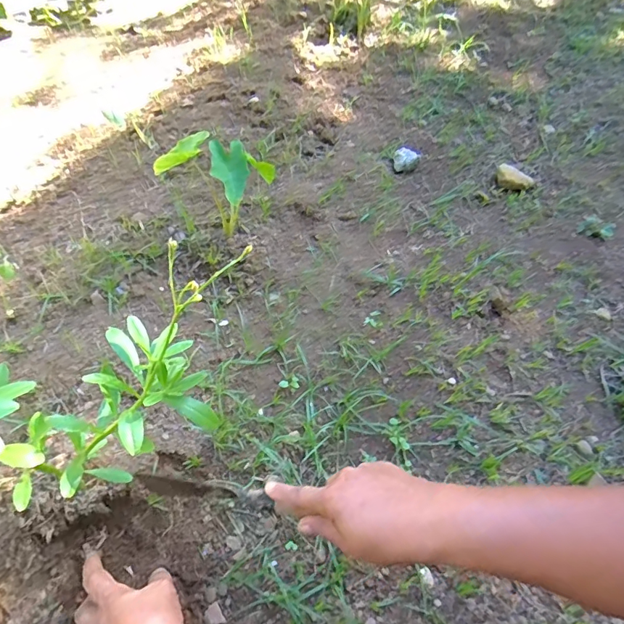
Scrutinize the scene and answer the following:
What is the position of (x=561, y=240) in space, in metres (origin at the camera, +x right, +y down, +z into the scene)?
(0.489, -0.140, 0.889)

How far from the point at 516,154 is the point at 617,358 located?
56.5 centimetres

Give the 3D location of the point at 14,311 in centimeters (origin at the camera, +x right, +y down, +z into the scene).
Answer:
(-42.6, -0.1, 64.9)

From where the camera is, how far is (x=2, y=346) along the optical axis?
0.630 metres

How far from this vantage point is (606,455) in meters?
0.625

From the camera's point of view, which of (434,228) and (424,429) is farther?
(434,228)

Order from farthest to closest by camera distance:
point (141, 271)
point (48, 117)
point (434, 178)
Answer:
point (48, 117) → point (434, 178) → point (141, 271)

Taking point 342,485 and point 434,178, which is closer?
point 342,485

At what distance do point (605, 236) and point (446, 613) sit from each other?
2.481 feet

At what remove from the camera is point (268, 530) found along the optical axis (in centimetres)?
53.4

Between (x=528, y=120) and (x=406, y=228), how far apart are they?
59.1 cm

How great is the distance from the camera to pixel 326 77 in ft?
3.698

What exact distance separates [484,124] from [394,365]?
0.772 m

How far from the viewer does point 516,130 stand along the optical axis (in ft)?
3.740

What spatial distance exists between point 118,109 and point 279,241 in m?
0.589

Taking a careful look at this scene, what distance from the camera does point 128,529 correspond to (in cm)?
51.0

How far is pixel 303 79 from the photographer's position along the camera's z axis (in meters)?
1.084

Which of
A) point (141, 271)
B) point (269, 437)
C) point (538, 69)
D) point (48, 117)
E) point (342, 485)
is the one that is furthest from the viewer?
point (538, 69)

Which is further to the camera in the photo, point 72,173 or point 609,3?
point 609,3

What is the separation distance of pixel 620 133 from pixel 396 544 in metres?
1.208

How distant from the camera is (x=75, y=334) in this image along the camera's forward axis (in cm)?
63.3

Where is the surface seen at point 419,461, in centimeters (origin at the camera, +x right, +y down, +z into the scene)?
(14.0, 19.5, 59.4)

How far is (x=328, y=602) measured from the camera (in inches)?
19.67
